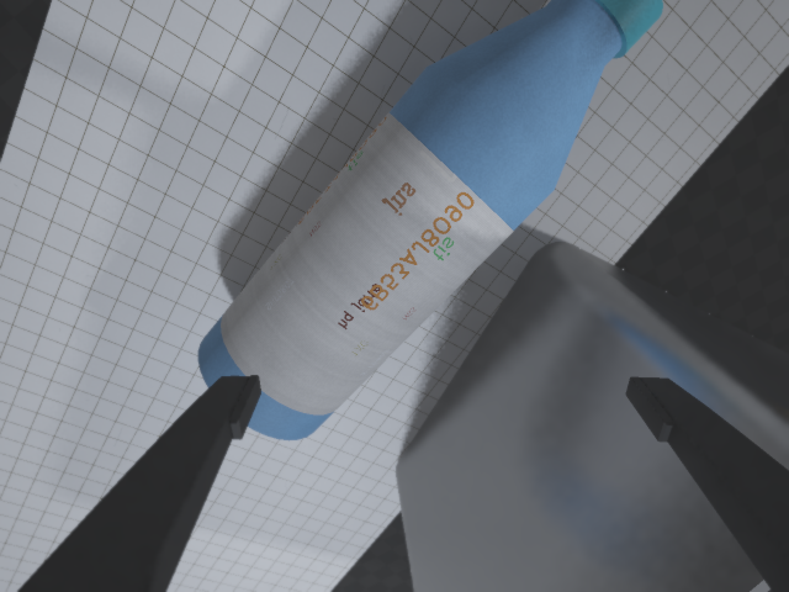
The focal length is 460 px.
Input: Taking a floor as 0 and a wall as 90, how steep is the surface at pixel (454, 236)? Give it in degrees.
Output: 9°
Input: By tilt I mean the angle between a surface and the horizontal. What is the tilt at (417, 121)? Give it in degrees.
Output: 56°
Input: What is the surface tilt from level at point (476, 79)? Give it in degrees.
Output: 50°
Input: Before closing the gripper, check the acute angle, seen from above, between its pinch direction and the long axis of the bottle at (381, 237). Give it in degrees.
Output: 48°
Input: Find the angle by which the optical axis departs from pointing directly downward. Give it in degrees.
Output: 28°
